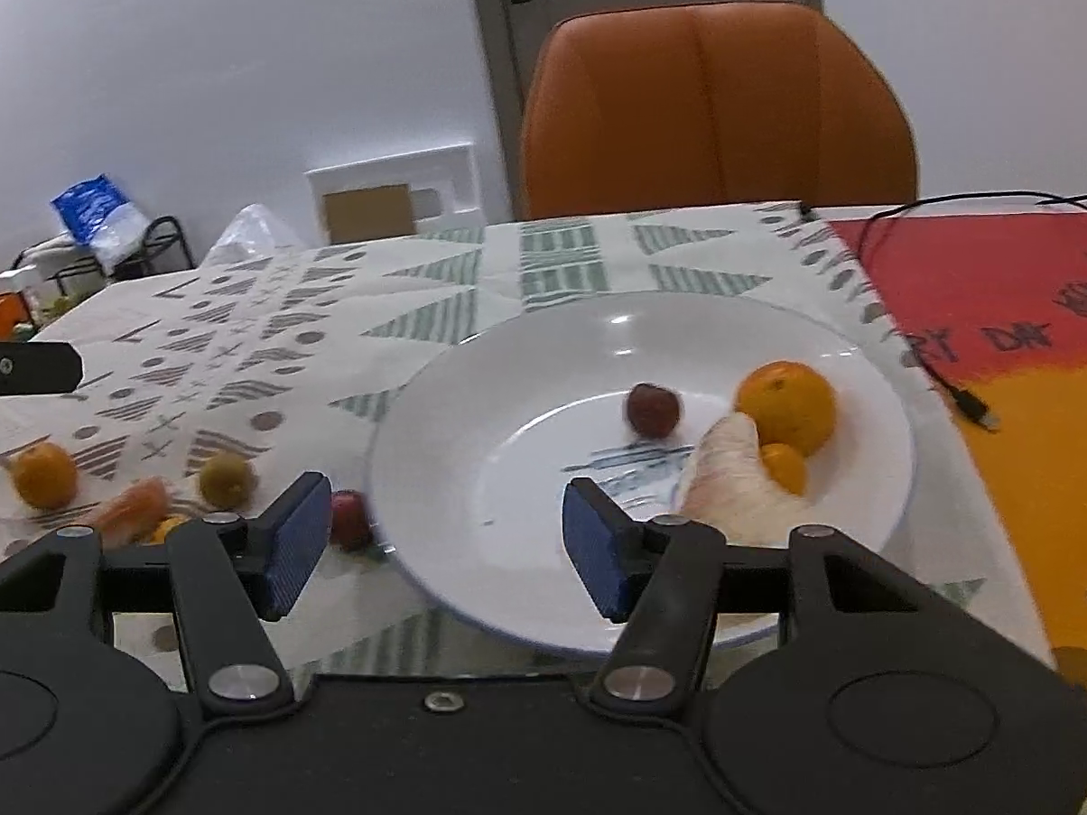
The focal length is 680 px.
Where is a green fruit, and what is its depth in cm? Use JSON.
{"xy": [227, 478], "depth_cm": 29.1}
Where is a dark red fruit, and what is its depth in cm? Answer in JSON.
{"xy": [653, 409], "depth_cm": 26.8}
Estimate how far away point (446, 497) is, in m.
0.256
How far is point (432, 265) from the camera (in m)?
0.503
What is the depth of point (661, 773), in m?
0.044
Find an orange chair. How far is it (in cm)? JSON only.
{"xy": [714, 111], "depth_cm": 72.7}
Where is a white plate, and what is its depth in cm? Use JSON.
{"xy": [488, 454], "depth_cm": 28.6}
